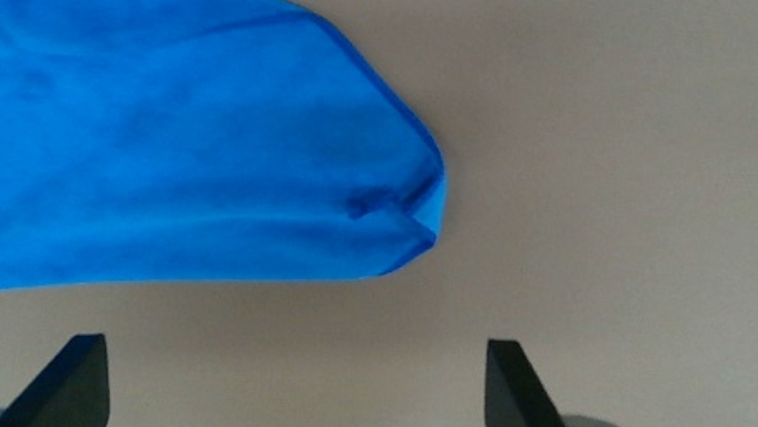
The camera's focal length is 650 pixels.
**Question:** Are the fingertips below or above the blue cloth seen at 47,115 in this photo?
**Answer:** Below

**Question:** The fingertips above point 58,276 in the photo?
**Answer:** No

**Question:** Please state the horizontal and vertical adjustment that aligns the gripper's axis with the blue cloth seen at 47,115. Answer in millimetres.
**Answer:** Left 146 mm, then up 41 mm

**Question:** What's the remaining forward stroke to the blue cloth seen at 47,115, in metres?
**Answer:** 0.185 m

